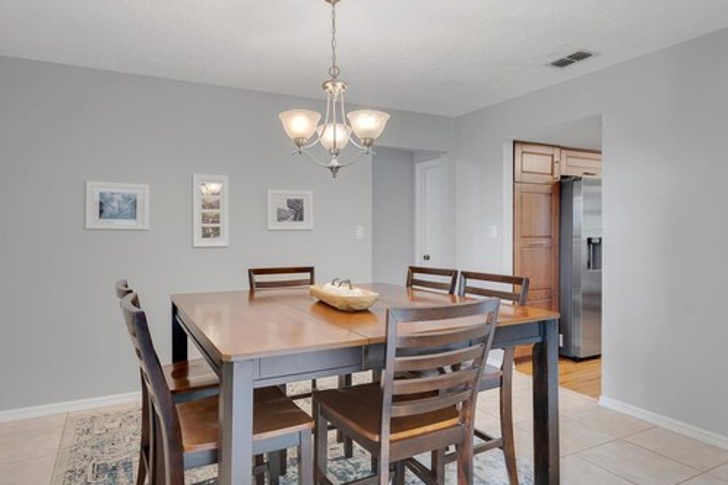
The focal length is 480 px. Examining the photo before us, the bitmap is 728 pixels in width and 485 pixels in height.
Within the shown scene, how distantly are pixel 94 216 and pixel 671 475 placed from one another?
3.71 metres

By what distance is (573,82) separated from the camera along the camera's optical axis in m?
3.58

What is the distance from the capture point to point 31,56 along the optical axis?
292cm

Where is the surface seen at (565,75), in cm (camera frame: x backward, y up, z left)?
(-351, 122, -145)

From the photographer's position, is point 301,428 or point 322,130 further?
point 322,130

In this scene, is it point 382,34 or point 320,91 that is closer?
point 382,34

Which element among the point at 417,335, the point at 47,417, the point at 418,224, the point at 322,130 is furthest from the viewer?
the point at 418,224

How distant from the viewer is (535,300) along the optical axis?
178 inches

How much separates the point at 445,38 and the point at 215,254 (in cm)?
222

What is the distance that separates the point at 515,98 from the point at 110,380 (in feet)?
12.6

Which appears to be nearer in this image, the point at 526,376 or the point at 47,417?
the point at 47,417

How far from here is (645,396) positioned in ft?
10.4

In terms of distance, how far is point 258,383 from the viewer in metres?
1.35

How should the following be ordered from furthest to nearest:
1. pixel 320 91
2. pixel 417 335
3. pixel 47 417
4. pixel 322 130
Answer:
1. pixel 320 91
2. pixel 47 417
3. pixel 322 130
4. pixel 417 335

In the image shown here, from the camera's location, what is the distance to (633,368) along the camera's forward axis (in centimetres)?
324

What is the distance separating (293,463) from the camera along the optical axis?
2457 mm

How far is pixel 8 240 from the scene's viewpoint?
2.95 m

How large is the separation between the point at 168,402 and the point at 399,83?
2.97 metres

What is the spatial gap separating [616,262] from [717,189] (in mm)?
740

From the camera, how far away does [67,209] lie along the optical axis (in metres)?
3.12

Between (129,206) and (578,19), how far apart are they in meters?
3.05

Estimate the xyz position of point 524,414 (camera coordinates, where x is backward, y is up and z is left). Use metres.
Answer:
(-3.20, -1.13, -1.05)

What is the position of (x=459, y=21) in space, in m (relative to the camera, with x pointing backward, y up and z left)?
(-2.58, 1.19, -0.51)
